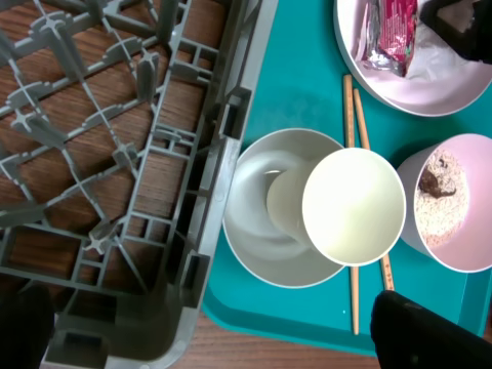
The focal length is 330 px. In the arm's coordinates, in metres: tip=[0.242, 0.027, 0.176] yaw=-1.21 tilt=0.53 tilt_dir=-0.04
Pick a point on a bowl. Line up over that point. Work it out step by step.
Bowl: at (481, 244)
Spot straight below the gripper: (164, 232)
Gap right in the image ~ 0.291 m
Gap up in the image ~ -0.014 m
Image right, in the arm's axes = (cos(yaw), sin(yaw)) = (cos(-1.21), sin(-1.21)) = (0.353, -0.936)
Image up, in the arm's axes = (-sin(yaw), cos(yaw)) = (0.936, 0.353)
Move = gap right * image right + gap up * image up = 0.291 * (0.353, -0.936) + (-0.014) * (0.936, 0.353) = (0.090, -0.277) m
Goal = tip + move = (0.242, 0.027) + (0.090, -0.277) = (0.332, -0.250) m
Distance to move = sqrt(0.090**2 + (-0.277)**2) = 0.291 m
Lined up before the move (within 0.02 m)? 0.291 >= 0.02, so no
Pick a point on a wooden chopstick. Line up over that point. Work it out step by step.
Wooden chopstick: at (387, 275)
Spot straight below the gripper: (164, 232)
Gap right in the image ~ 0.212 m
Gap up in the image ~ -0.045 m
Image right, in the arm's axes = (cos(yaw), sin(yaw)) = (cos(-1.21), sin(-1.21)) = (0.353, -0.936)
Image up, in the arm's axes = (-sin(yaw), cos(yaw)) = (0.936, 0.353)
Move = gap right * image right + gap up * image up = 0.212 * (0.353, -0.936) + (-0.045) * (0.936, 0.353) = (0.033, -0.214) m
Goal = tip + move = (0.242, 0.027) + (0.033, -0.214) = (0.275, -0.187) m
Distance to move = sqrt(0.033**2 + (-0.214)**2) = 0.217 m
Lined up before the move (within 0.02 m)? 0.217 >= 0.02, so no
